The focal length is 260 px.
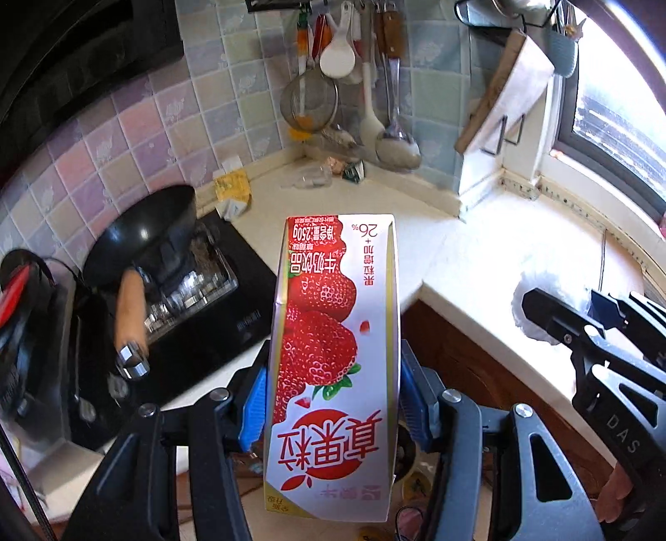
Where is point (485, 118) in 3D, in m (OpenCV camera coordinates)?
(0.210, -0.221, 0.248)

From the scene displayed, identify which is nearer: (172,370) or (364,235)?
(364,235)

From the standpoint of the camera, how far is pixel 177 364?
305 millimetres

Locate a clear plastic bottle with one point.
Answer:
[308,180]

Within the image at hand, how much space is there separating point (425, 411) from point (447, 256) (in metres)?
0.359

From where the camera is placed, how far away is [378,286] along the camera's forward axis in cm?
10.2

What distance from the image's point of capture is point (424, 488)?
636 mm

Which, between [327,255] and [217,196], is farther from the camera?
[217,196]

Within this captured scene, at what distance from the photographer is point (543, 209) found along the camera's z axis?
1.496 feet

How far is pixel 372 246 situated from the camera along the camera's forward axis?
0.109 metres

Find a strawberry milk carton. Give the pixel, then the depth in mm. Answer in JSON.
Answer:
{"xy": [333, 354], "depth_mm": 93}

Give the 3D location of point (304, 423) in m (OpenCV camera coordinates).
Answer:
(-0.010, 0.052, 0.083)

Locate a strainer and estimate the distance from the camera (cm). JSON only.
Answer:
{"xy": [310, 100], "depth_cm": 42.6}

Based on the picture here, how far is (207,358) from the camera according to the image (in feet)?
1.013

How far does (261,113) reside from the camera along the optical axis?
0.576m

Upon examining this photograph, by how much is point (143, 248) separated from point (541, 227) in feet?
2.697

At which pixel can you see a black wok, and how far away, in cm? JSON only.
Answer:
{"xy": [142, 237], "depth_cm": 38.9}

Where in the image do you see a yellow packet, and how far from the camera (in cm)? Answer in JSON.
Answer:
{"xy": [233, 185], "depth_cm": 59.2}

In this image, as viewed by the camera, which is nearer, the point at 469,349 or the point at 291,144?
the point at 469,349

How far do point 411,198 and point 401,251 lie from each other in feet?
0.569

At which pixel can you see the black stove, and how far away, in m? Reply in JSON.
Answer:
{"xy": [217, 300], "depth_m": 0.373}

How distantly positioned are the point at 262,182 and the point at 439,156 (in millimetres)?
463

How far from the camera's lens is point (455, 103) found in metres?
0.310
